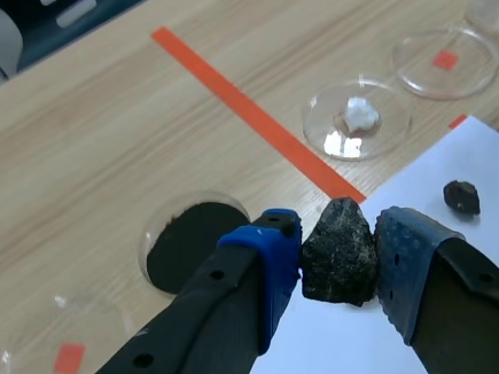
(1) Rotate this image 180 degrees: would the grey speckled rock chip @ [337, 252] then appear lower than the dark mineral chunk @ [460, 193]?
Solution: No.
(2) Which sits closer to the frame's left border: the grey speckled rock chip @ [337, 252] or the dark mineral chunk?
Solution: The grey speckled rock chip.
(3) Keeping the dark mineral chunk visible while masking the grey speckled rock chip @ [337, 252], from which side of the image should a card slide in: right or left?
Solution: Left.
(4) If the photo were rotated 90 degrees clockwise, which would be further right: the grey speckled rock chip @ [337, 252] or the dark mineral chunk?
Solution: The dark mineral chunk.
